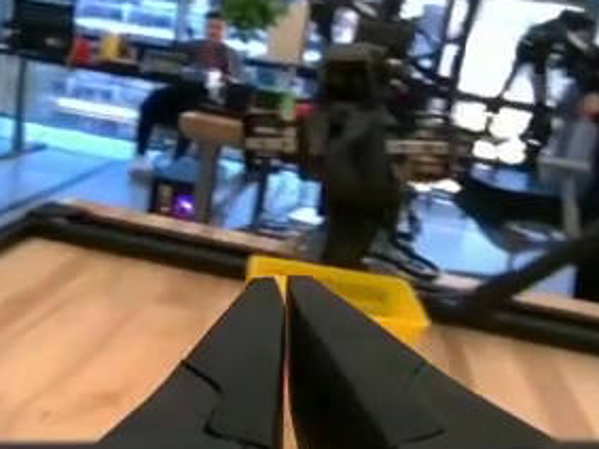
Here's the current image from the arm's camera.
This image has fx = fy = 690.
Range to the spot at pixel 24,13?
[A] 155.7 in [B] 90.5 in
A
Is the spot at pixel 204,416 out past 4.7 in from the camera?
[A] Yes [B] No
B
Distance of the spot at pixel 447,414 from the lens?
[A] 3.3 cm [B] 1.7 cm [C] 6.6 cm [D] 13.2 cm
C
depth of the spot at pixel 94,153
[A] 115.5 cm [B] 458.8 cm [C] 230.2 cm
B
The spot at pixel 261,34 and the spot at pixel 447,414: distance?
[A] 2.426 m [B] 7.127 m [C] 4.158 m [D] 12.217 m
A
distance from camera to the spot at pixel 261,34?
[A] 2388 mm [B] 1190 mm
A
